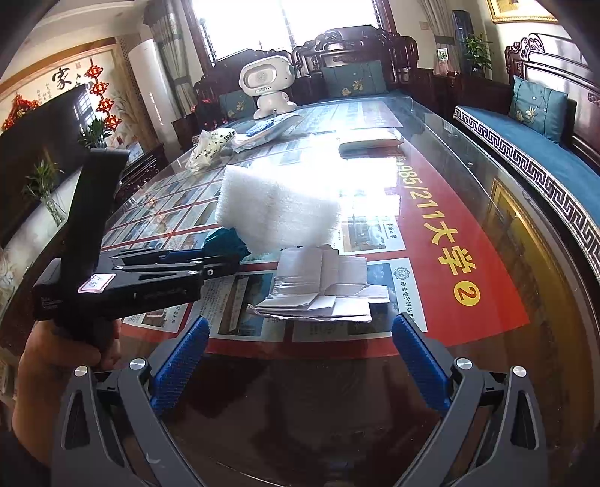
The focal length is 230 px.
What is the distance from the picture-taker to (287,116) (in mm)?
556

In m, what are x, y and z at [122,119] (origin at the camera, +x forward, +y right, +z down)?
(1.595, -1.870, -1.406)

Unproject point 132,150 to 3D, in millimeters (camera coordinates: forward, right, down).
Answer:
(1584, -1538, -940)

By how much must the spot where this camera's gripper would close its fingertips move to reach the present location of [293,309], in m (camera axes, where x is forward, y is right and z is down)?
(0.008, -0.004, -0.002)

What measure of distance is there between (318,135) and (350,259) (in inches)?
17.00

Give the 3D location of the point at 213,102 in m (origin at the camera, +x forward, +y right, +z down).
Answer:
(1.746, -0.803, -1.411)

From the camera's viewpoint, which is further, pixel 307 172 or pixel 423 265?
pixel 307 172

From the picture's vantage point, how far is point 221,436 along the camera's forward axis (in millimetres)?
112

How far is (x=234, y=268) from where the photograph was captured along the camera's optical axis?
202 millimetres

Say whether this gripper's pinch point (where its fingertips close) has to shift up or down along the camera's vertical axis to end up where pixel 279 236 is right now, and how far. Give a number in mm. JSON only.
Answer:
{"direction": "up", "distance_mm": 48}

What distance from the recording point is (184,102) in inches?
74.95

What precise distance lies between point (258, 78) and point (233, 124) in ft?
1.056

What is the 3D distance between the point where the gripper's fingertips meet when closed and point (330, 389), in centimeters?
5.4

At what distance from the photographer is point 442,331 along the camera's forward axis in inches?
5.19

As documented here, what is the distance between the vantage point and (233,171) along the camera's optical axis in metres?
0.178

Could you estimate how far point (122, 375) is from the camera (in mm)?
55

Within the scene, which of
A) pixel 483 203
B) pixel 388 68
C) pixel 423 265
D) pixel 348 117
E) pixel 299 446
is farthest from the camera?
pixel 388 68

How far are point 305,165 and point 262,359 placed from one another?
323mm

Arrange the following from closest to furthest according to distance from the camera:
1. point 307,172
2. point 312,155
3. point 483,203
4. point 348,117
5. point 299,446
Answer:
point 299,446
point 483,203
point 307,172
point 312,155
point 348,117

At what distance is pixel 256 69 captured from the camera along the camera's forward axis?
786mm

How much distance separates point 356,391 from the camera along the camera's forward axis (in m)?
0.121

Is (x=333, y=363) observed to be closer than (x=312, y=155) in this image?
Yes

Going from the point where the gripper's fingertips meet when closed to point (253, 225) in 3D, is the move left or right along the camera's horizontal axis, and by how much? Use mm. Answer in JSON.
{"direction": "left", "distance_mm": 36}

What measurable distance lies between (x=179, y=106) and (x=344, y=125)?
2.351 m

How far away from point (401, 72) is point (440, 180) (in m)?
1.931

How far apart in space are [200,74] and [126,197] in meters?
1.604

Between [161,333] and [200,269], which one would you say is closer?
[200,269]
